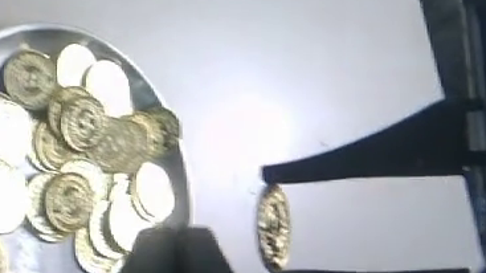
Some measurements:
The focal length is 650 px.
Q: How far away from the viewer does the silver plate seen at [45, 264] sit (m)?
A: 0.356 meters
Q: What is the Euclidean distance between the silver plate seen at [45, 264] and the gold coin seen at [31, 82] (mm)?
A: 100 millimeters
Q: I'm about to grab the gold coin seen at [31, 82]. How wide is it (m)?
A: 0.033 meters
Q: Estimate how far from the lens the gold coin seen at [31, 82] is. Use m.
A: 0.365 meters
